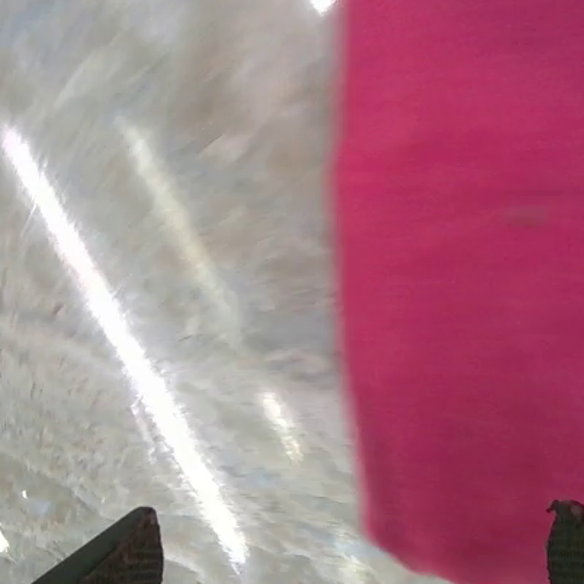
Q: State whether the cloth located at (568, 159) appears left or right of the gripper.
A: Right.
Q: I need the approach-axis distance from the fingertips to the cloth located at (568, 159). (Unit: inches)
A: 3.9in.
